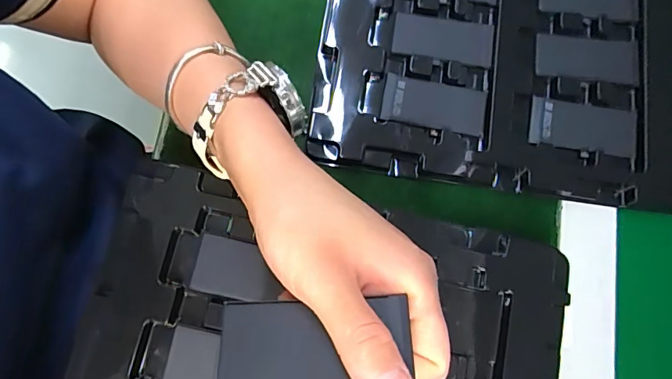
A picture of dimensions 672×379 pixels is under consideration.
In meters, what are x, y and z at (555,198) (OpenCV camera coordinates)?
(0.159, 0.007, 0.322)

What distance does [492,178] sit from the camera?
320 millimetres

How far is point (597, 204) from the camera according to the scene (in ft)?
1.049

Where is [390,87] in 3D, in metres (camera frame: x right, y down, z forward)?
(0.041, -0.077, 0.333)

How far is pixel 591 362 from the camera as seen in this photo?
30.4 centimetres

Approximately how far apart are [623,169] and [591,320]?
0.357 feet

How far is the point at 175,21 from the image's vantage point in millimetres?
263

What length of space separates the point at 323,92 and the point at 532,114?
0.156 meters

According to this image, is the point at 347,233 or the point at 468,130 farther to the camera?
the point at 468,130

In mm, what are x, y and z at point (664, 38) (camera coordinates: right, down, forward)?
(252, -116, 341)

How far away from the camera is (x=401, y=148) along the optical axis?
320 mm

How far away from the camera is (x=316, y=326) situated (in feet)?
0.598

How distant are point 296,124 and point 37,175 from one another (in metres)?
0.138

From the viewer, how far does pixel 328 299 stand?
170 millimetres

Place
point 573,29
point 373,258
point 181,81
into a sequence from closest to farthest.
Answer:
point 373,258 → point 181,81 → point 573,29

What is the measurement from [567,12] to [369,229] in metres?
0.272

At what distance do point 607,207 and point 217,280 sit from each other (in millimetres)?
276

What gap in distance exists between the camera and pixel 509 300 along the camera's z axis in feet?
0.866

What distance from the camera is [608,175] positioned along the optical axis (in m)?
0.316

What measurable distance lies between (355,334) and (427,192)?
18.0cm

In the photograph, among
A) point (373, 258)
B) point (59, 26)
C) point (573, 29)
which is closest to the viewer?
point (373, 258)

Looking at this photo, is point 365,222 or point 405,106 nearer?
point 365,222

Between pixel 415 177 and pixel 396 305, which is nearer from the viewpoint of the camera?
pixel 396 305
